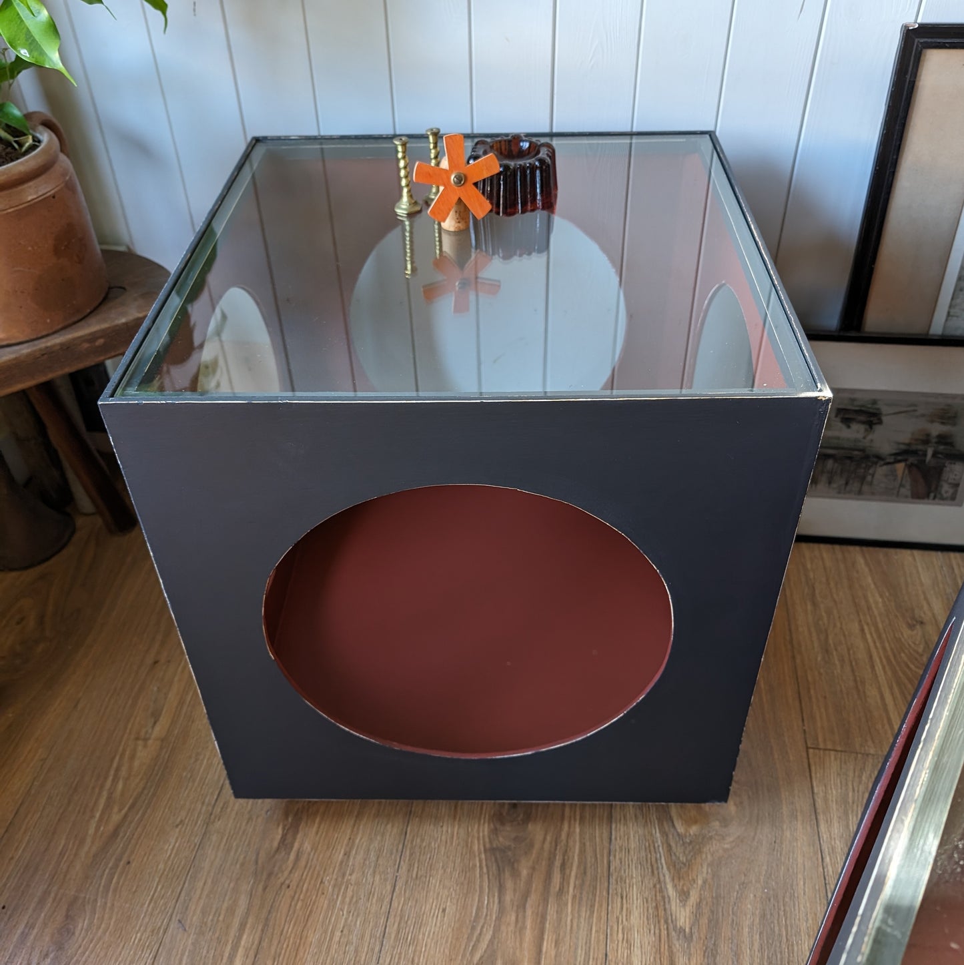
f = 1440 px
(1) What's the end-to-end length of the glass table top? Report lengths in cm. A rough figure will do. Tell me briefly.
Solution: About 47 cm.
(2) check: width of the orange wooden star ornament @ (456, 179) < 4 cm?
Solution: No.
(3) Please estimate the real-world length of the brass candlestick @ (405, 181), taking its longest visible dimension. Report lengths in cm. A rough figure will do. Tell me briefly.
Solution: Looks like 7 cm.
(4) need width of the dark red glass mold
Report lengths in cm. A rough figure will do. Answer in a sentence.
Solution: It's about 8 cm across.
